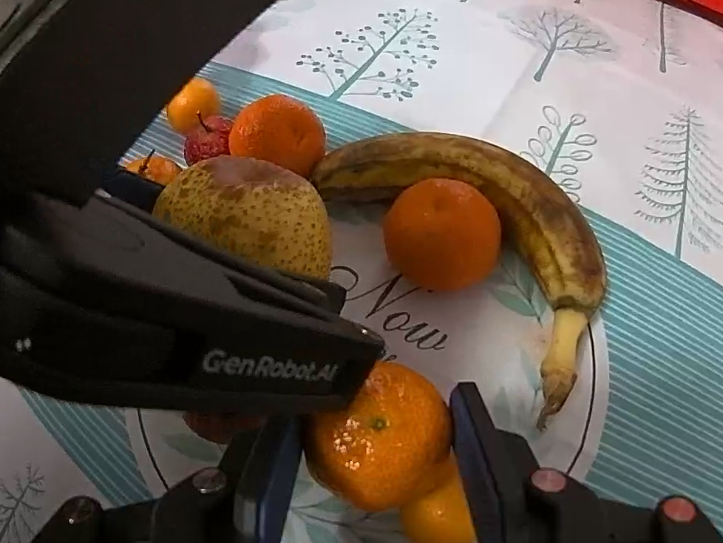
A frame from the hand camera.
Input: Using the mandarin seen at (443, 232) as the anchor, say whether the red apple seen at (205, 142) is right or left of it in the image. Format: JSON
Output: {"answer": "left"}
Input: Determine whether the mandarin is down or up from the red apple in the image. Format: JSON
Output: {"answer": "down"}
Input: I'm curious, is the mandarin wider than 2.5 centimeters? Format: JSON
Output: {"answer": true}
